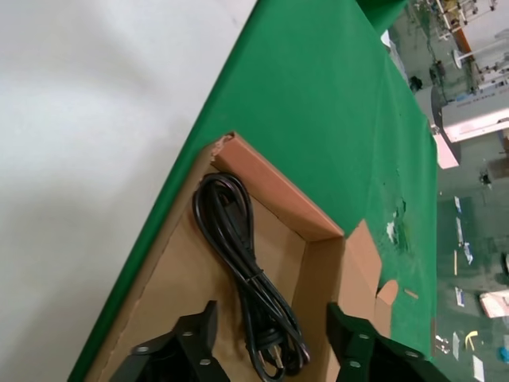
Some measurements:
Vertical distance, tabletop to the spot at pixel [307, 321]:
0.7 inches
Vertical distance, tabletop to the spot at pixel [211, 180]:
0.7 inches
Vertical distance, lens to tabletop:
9.1 inches
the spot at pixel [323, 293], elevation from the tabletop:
1.2 inches
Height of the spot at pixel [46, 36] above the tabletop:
0.0 inches
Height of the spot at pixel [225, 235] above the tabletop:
0.9 inches
